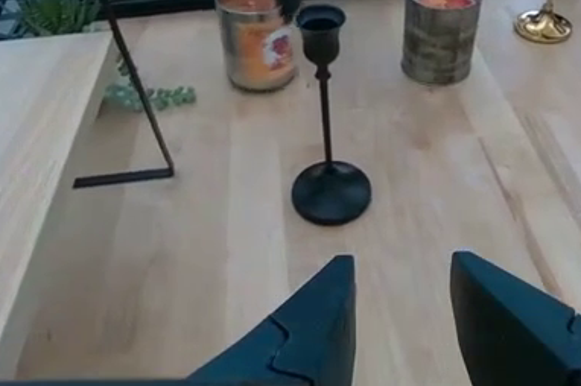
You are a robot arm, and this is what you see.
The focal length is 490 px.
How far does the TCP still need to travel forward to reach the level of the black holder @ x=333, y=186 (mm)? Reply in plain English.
Approx. 299 mm.
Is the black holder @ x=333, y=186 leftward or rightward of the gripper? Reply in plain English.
I'd say left.
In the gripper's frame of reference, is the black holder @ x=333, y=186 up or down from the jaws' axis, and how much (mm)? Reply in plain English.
It's 89 mm down.
